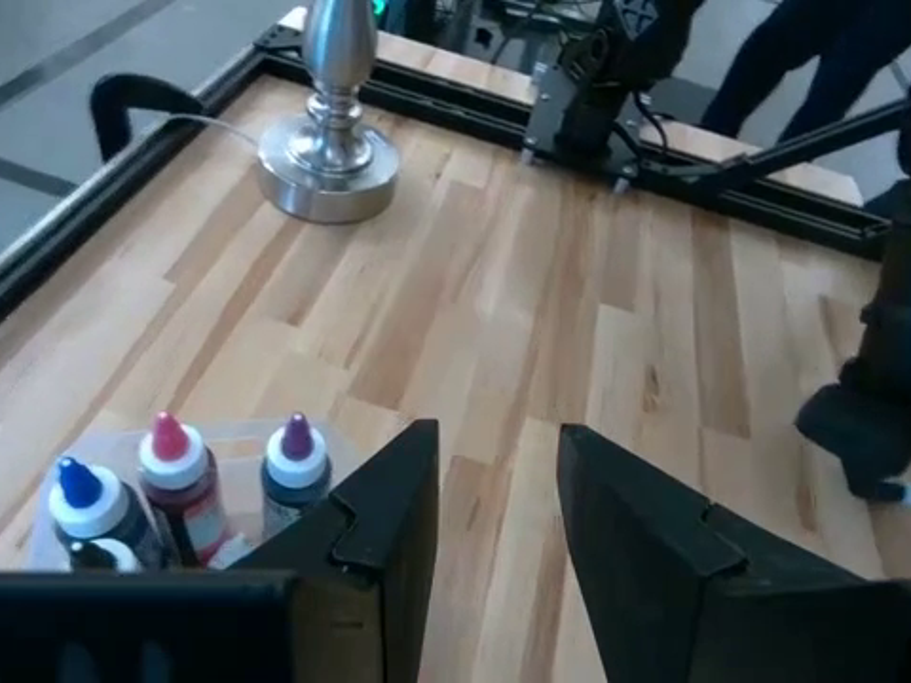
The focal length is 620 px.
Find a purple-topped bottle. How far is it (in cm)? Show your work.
Position in the image: (295, 471)
Opposite edges: (262, 476), (329, 476)
Size in pixels = 329 - 262 = 67 px
True size ≈ 3.1 cm
Depth = focal length * true size / size in pixels = 620 * 3.1 / 67 = 28.7 cm
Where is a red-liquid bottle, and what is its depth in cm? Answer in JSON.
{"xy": [177, 465], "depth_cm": 27.2}
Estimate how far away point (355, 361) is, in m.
0.461
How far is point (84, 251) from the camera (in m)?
0.477
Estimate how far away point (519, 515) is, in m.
0.406
